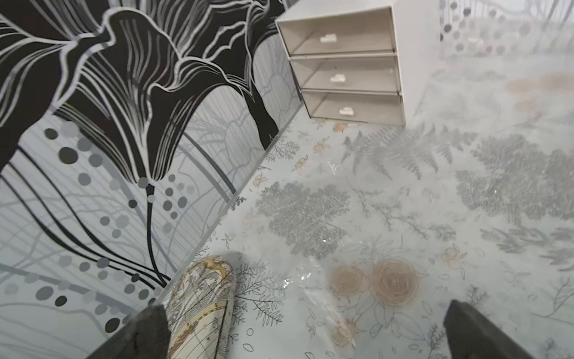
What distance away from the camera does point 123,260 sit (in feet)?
1.18

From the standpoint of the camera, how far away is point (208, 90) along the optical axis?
1.356ft

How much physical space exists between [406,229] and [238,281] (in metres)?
0.18

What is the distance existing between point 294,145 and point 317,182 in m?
0.09

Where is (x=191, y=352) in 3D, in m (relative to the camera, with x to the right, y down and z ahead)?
(-0.073, 0.123, 0.240)

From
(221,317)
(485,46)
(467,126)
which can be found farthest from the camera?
(485,46)

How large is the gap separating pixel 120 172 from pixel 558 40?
0.59 m

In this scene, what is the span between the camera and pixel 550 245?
0.23 metres

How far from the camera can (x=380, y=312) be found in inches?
9.65

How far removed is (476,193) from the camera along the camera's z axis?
11.01 inches

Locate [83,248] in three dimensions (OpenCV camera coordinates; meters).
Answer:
(-0.212, 0.066, 0.324)

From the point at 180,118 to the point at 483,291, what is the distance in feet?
1.21

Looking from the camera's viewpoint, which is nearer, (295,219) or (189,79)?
(295,219)

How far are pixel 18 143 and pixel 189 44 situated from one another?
20.6cm

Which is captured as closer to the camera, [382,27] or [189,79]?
[382,27]

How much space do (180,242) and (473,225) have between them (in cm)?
35.3

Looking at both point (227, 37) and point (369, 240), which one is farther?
point (227, 37)

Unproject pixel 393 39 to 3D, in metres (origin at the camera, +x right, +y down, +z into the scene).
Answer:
(0.115, -0.141, 0.295)

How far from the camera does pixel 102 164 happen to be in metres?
0.32

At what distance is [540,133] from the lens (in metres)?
0.30

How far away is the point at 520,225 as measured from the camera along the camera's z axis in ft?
0.81

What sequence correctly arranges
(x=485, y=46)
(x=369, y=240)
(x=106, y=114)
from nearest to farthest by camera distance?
(x=369, y=240) < (x=106, y=114) < (x=485, y=46)

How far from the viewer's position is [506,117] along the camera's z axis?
0.33 m
